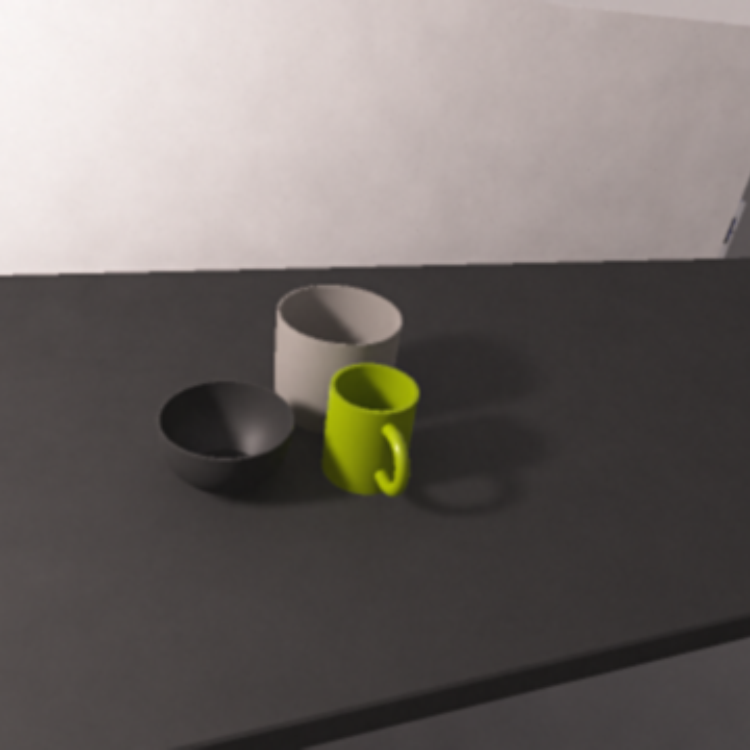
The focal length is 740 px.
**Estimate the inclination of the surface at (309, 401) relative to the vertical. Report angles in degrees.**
3

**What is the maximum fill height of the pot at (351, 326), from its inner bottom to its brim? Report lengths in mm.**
88

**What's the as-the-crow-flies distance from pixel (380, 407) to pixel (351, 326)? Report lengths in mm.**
113

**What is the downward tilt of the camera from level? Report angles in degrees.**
32

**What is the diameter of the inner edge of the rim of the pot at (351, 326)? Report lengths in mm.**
102

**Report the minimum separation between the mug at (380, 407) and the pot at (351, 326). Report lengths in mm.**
7

